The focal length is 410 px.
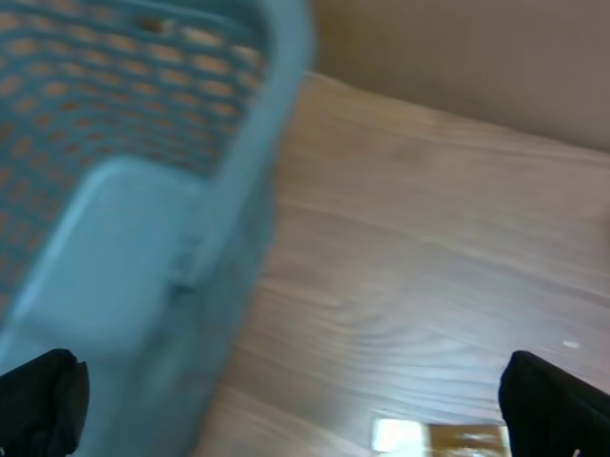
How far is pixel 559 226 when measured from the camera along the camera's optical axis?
0.449 m

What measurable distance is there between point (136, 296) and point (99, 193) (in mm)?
127

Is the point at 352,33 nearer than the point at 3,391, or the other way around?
the point at 3,391

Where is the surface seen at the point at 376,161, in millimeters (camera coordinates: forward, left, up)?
(484, -82, 77)

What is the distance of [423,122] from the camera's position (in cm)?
49.9

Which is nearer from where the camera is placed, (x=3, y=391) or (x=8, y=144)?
(x=3, y=391)

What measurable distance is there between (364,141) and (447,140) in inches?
3.79

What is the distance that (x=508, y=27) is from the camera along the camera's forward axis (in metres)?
0.387

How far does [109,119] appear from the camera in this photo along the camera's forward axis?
0.388 meters

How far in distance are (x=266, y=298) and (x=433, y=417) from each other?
195 mm

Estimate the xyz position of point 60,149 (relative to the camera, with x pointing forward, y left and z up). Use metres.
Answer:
(0.400, 0.247, 0.080)

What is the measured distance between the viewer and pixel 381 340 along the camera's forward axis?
0.415 meters

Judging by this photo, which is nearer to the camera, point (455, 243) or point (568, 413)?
point (568, 413)

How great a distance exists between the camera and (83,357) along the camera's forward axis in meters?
0.388

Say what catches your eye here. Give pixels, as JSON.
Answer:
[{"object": "grey mesh basket", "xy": [64, 191]}]

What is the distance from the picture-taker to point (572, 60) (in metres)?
0.394

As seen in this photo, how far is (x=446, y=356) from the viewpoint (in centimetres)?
40.8

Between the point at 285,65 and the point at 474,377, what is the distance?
0.351 meters
